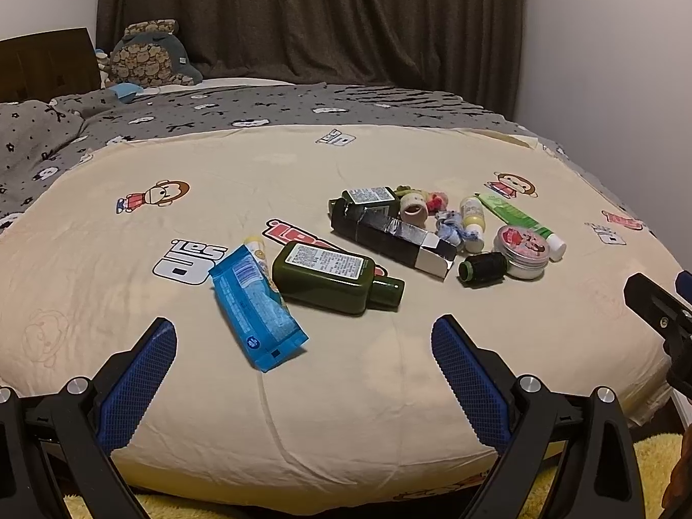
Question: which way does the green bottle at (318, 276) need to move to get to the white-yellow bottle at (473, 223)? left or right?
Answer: right

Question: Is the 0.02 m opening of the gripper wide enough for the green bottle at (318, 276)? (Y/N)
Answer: N

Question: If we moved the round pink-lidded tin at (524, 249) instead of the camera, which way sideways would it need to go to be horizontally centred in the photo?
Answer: left

